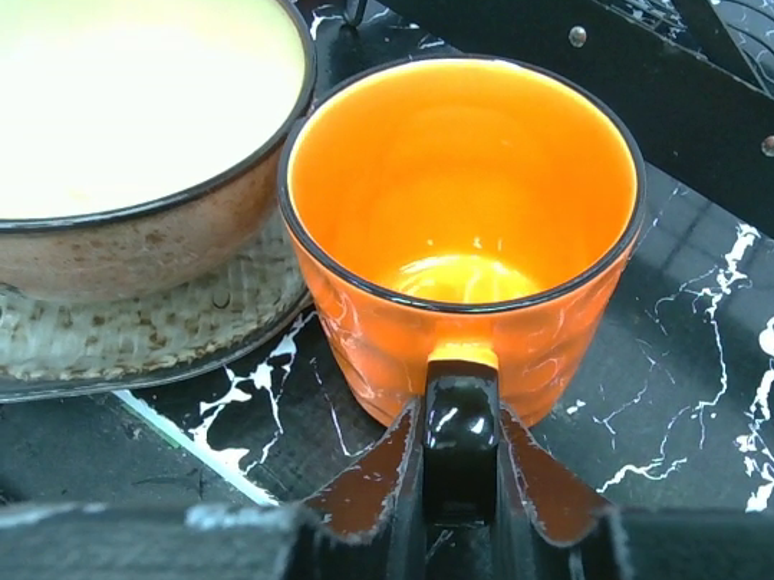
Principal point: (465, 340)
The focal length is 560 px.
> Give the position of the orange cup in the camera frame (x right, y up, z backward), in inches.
(0.0, 1.9, -7.2)
